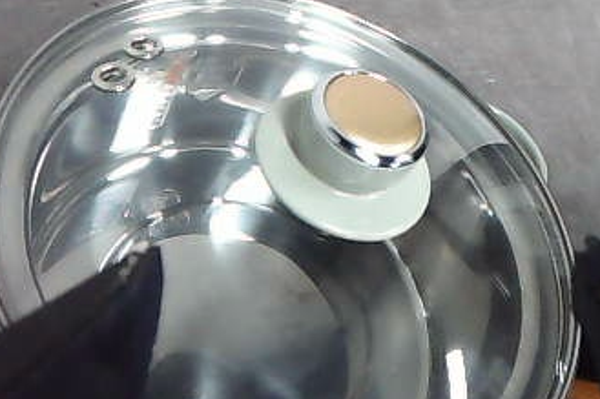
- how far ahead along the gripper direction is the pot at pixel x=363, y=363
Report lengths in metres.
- Approx. 0.215 m.
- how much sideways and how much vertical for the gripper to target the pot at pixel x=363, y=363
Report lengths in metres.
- Left 0.004 m; down 0.187 m.
